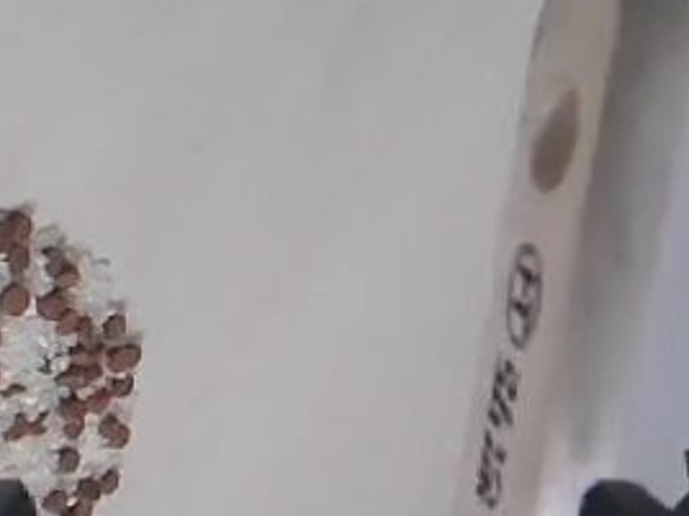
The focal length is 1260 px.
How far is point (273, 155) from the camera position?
0.413 metres

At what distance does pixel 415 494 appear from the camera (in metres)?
0.628

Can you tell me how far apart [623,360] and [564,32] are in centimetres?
4.0

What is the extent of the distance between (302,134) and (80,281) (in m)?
0.111

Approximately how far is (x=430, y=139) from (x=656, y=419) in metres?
0.280

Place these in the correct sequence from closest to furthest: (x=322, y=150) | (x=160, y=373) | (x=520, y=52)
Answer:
(x=160, y=373)
(x=322, y=150)
(x=520, y=52)

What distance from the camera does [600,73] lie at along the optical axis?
145mm

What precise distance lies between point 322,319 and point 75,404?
144 mm

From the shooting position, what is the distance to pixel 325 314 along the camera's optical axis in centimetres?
48.3

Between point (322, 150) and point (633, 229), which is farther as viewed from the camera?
point (322, 150)

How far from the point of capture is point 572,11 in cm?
15.3

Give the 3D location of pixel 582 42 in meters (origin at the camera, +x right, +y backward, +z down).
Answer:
(0.028, -0.149, -0.025)

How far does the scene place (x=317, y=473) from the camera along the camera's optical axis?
521 mm

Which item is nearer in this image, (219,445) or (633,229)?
(633,229)

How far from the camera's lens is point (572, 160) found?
0.150 meters

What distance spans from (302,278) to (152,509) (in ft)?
0.320

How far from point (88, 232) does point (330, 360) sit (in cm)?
17.7

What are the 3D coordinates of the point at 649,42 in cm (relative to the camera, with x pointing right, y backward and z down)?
(3.4, -14.4, -2.4)

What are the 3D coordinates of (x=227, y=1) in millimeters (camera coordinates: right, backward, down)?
(-34, -363, -74)

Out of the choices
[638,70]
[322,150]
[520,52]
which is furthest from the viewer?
[520,52]

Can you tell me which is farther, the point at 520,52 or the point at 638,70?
the point at 520,52

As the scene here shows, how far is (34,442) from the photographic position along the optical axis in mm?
349

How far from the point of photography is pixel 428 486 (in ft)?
2.098
